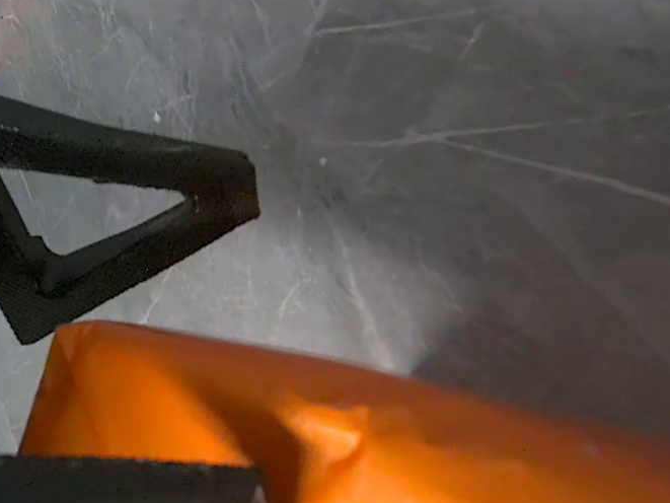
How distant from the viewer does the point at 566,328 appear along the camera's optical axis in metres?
0.205

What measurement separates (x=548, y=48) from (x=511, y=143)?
26mm

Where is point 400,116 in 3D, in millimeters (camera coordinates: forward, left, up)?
(249, -19, 41)

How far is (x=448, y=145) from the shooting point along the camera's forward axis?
237 millimetres

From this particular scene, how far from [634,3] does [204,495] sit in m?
0.181

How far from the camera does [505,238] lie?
0.722 feet

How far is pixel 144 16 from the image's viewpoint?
0.348 m

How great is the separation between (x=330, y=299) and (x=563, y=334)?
79 mm

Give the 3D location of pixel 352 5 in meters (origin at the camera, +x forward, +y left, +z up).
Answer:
(0.270, -0.002, 0.082)

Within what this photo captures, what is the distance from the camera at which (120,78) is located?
1.160 ft

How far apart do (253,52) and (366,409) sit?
0.233 meters

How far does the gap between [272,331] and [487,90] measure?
0.348ft

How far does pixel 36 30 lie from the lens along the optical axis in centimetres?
41.8

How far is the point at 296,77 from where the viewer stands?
28.0 centimetres

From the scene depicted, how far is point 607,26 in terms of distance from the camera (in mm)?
215

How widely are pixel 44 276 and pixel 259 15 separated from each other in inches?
6.68

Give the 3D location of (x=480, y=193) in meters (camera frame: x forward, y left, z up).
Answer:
(0.227, -0.041, 0.015)

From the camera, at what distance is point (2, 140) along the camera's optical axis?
0.442 feet
